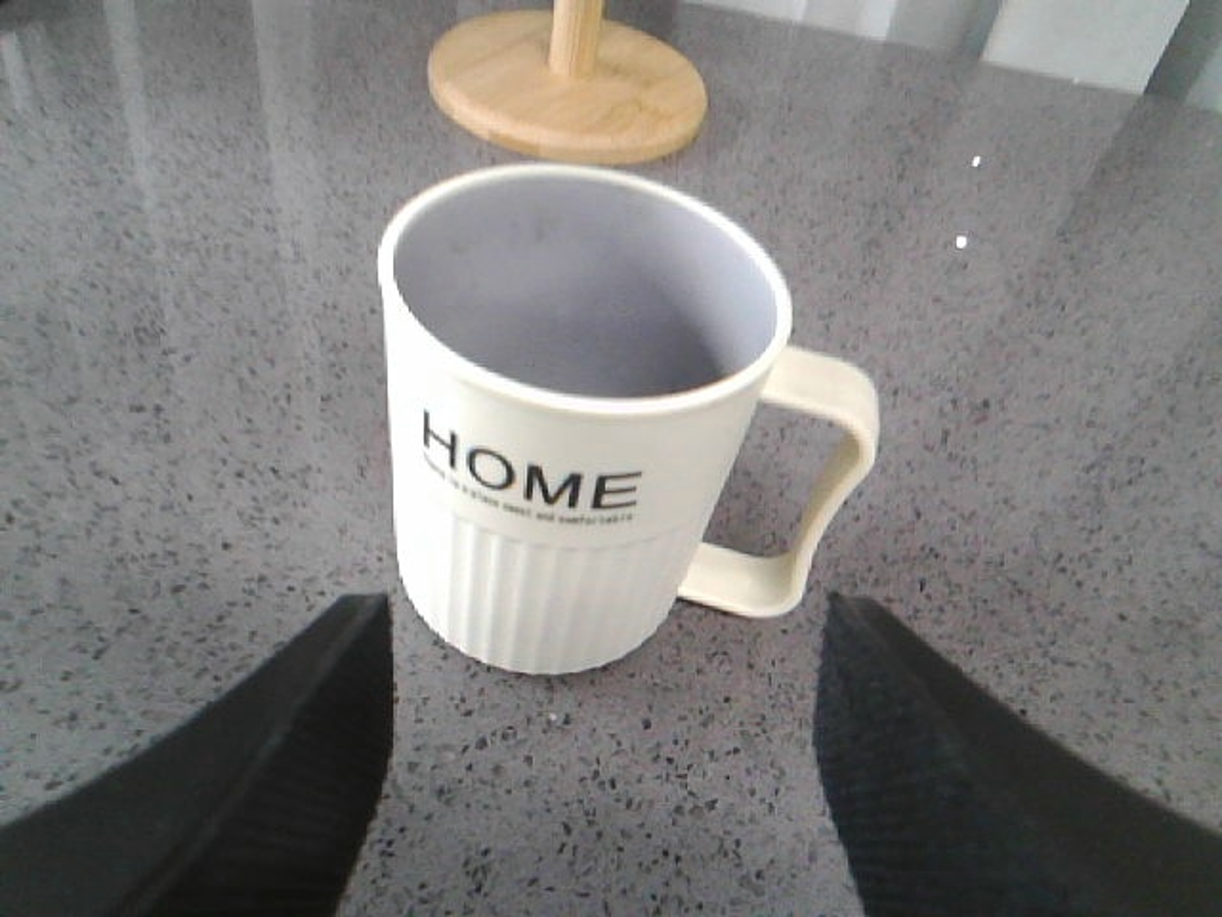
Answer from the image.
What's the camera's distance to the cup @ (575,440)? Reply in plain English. The cup @ (575,440) lies at roughly 16.7 centimeters from the camera.
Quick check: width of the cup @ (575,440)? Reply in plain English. Edge to edge, the cup @ (575,440) spans 10.2 centimeters.
